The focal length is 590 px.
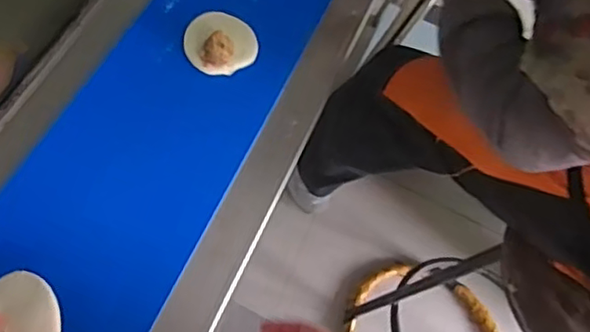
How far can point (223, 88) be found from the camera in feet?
2.287

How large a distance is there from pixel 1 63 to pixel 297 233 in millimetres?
793

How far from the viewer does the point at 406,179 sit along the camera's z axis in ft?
5.580

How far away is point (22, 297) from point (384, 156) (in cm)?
89.3

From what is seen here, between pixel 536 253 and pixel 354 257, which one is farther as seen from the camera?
pixel 354 257

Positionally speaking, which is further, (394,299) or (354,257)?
(354,257)

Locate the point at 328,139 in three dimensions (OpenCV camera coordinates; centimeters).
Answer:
(6.0, -5.8, 126.4)

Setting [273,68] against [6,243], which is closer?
[6,243]

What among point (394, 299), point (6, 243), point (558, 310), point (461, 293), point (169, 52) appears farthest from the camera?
point (461, 293)

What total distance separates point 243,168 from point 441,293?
1055 mm

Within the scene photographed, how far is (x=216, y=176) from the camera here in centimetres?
64.6

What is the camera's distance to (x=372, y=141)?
4.129 ft

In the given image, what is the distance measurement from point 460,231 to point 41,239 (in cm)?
129.2

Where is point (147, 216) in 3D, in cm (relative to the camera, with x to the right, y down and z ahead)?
(-15.6, 5.3, 61.0)

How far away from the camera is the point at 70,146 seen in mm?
602

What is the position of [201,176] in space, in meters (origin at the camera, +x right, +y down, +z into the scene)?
(-0.104, 0.011, 0.642)

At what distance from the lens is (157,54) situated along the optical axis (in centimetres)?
69.2

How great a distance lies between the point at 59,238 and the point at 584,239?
66.6cm

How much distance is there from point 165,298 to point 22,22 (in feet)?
2.192

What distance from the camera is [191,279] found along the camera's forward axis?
0.593 metres

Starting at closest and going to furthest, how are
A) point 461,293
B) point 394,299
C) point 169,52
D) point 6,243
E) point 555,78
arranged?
point 6,243
point 555,78
point 169,52
point 394,299
point 461,293

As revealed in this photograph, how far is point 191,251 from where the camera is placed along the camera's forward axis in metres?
0.603

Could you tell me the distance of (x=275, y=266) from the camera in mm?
1408
